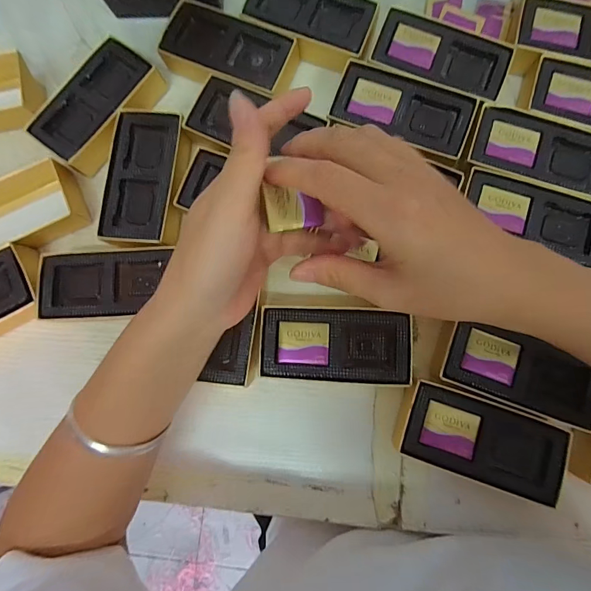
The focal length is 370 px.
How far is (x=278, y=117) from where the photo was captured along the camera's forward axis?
0.661ft

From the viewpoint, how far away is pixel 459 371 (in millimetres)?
273

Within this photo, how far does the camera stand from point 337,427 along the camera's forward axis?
309 millimetres

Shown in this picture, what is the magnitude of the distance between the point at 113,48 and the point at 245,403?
0.33 m

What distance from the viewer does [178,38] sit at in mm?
321

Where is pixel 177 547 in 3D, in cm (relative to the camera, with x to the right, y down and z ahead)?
(-31.0, 66.1, 101.5)

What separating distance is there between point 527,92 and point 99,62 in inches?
14.56

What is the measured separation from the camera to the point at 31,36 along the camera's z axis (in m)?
0.36

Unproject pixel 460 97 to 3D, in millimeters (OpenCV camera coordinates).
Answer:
(137, -165, 291)

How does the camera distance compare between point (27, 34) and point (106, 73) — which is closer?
point (106, 73)

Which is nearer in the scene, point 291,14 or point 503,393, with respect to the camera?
point 503,393

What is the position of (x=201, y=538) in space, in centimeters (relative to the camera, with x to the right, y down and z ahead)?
(-24.5, 63.8, 101.1)

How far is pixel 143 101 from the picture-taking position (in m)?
0.32

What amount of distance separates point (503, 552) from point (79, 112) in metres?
0.47

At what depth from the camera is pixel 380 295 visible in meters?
0.18

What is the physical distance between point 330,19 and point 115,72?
19.7 centimetres

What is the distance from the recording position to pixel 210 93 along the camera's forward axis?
0.31m

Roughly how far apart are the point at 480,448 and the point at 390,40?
0.34 meters

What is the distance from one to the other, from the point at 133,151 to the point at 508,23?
0.36 meters

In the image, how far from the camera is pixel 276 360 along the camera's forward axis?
0.28 m

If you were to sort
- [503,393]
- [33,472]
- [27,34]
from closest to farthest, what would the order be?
[33,472], [503,393], [27,34]

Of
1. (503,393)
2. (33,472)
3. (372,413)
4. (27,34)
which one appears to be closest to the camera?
(33,472)

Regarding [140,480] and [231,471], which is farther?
[231,471]
